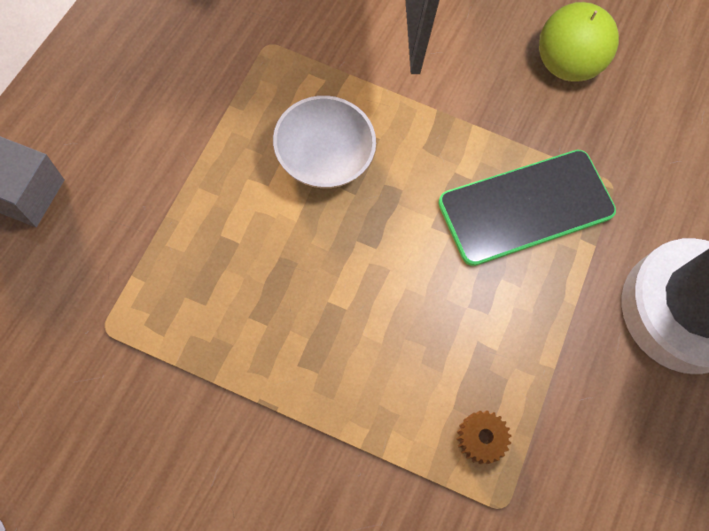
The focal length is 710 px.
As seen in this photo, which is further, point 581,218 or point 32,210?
point 581,218

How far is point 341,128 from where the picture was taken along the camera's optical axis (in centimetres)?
63.8

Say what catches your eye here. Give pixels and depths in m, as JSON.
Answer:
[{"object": "phone", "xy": [525, 207], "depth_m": 0.622}, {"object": "gear", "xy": [494, 434], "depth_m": 0.548}, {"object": "bowl", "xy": [324, 142], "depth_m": 0.635}]

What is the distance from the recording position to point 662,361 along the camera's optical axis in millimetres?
585

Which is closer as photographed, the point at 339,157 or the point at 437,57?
the point at 339,157

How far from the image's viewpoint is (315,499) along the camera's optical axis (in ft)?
1.777

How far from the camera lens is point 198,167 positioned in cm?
62.4

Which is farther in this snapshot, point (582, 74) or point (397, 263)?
point (582, 74)

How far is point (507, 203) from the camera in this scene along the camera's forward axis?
0.622 metres

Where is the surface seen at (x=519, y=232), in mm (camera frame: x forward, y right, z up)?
(614, 142, 29)

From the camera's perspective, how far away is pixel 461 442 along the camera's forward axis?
555 mm

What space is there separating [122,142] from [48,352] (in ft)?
0.631

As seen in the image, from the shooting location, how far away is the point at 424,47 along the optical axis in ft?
1.814

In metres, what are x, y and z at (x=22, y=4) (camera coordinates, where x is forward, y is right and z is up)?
(1.480, -0.687, 0.541)

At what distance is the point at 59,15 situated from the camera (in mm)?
1478

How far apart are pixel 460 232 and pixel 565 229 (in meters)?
0.093

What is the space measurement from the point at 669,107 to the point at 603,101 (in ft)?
0.211

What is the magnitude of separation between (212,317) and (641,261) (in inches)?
14.22
